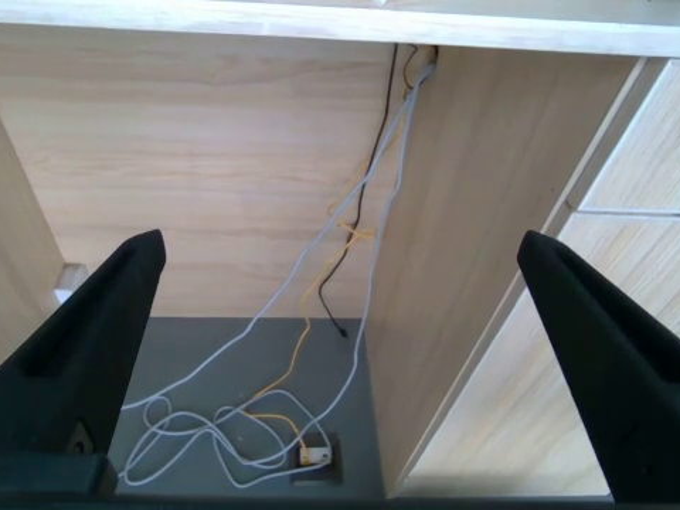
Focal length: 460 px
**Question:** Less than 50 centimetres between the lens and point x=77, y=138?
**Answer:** No.

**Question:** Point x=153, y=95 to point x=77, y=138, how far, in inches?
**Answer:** 6.9 inches.

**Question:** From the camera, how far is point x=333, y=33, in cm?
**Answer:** 27.8 centimetres.

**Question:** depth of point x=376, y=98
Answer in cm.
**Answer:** 83.5 centimetres.

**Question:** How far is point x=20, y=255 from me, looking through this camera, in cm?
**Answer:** 86.9 centimetres.

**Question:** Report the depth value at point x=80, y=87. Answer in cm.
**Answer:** 78.6 centimetres.

